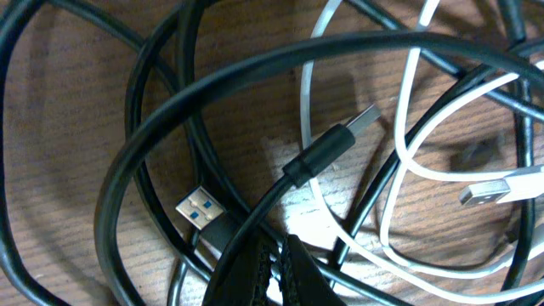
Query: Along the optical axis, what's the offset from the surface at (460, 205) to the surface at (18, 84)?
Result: -3.5 centimeters
